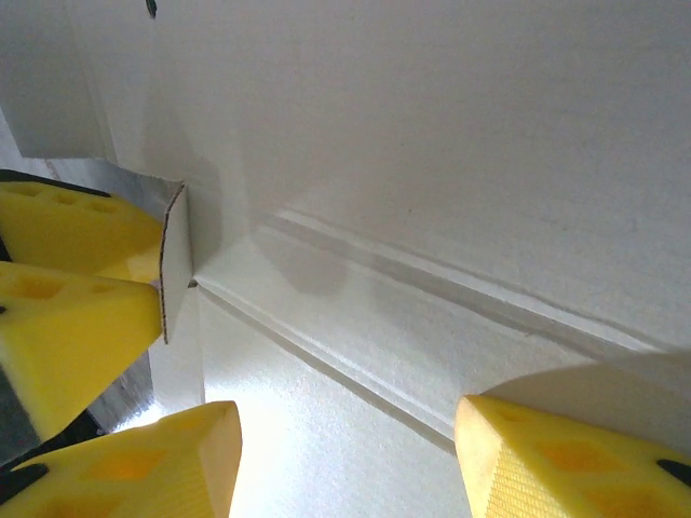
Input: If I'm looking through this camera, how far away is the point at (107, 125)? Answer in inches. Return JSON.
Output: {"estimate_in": 7.2}
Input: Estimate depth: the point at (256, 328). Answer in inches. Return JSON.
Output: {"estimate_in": 5.6}
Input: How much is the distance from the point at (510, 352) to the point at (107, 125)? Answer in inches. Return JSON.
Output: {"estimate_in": 7.3}
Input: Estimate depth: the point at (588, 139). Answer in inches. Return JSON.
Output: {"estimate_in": 2.6}
